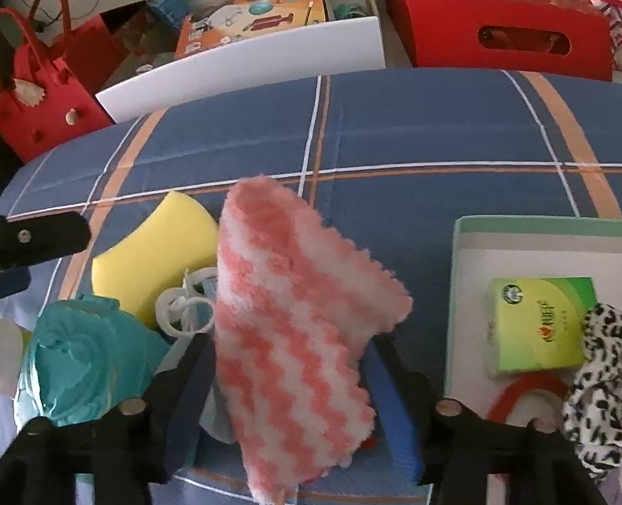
Q1. Locate the sponge with one point.
A1. column 153, row 254

Q2. Need to know the nearer one: the spot at column 319, row 245 or the spot at column 101, row 424.
A2. the spot at column 101, row 424

Q3. Find the distance between the blue plaid bedspread near column 420, row 126 and the camera. Use centimetres.
A3. 25.3 cm

Q4. Work out how far the spot at column 11, row 142 is from the camera's viewpoint. Use centimetres.
A4. 45.4 cm

